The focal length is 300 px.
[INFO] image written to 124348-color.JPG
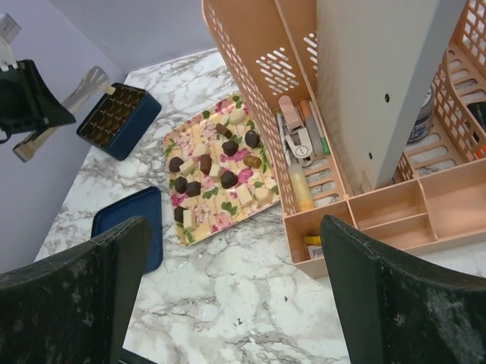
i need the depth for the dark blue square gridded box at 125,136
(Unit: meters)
0.723m

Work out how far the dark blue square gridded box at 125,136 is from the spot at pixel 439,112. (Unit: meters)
0.645m

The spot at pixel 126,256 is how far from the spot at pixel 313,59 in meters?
0.458m

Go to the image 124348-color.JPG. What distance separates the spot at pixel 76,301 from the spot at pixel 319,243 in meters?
0.359m

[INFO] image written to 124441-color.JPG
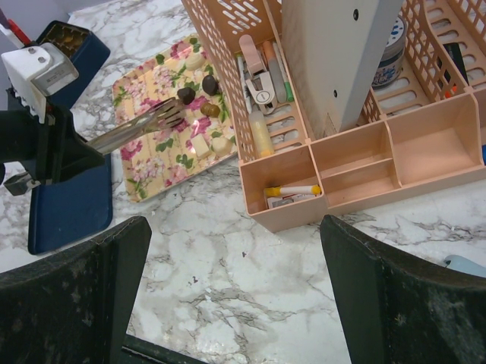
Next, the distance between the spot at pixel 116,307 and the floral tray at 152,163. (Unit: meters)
0.420m

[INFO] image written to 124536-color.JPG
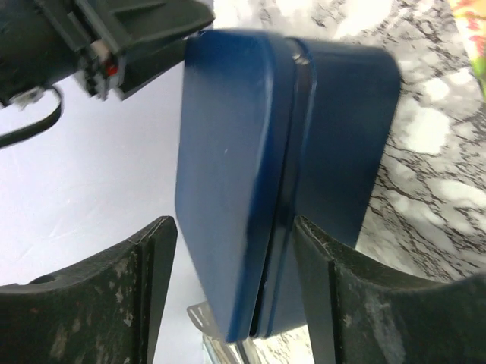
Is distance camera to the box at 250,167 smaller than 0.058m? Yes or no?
no

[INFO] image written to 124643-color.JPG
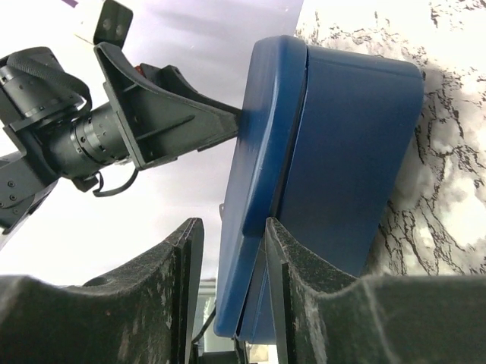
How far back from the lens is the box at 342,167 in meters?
0.141m

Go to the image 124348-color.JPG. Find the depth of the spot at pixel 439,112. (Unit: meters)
0.425m

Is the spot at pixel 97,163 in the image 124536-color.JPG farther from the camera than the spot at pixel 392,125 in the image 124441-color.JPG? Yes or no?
yes

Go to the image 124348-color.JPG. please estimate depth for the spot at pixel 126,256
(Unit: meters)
0.120m

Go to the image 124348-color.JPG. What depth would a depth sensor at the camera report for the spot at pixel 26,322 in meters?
0.066m

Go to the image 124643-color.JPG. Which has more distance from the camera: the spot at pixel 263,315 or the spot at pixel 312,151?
the spot at pixel 263,315

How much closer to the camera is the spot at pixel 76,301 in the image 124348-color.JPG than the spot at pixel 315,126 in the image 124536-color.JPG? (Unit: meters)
0.044m

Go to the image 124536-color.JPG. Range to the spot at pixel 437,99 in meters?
0.128m

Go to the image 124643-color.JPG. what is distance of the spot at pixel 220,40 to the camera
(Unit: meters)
0.394m

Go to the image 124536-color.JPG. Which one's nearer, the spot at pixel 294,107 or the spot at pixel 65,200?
the spot at pixel 294,107

